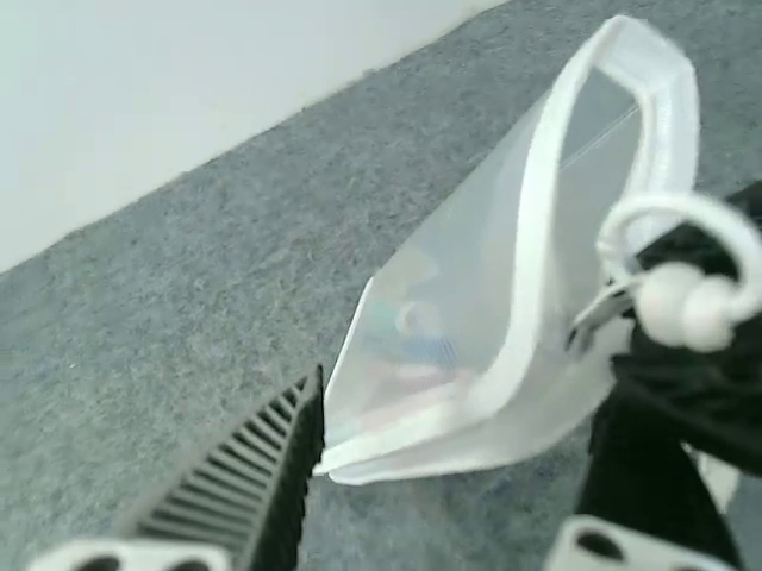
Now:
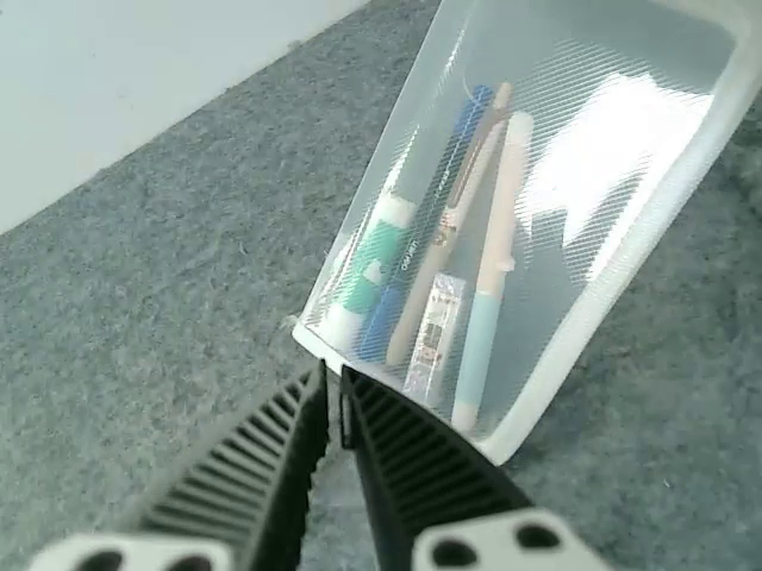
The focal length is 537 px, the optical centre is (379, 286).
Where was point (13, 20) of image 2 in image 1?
[125, 34]
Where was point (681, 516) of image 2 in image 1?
hidden
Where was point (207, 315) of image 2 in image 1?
[275, 313]
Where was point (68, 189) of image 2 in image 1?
[153, 188]
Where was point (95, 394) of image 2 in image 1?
[171, 374]
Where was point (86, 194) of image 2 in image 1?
[168, 194]
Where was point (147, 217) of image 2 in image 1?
[224, 219]
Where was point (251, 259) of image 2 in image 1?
[318, 266]
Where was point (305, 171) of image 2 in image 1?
[372, 190]
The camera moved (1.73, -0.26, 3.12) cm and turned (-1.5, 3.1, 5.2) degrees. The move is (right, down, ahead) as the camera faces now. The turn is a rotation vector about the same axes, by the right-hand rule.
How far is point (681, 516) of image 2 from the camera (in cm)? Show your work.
Match in image 1: hidden, so can't triangulate
Estimated depth: about 21.7 cm
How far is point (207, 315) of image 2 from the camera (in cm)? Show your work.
Match in image 1: (275, 313)
Lens distortion: small
Corrected for the turn = (275, 313) rotated by (1.5, -3.1, -5.2) degrees = (247, 310)
Shift in x = 247 - 207 = 40 px
Pixels from centre = 247 - 379 = -132 px
Depth = (focal length * move right - pixels from centre * move ahead) / shift = (537 * 1.73 - (-132) * 3.12) / 40 = (929.01 - (-411.84)) / 40 = 1340.85 / 40 = 33.5 cm
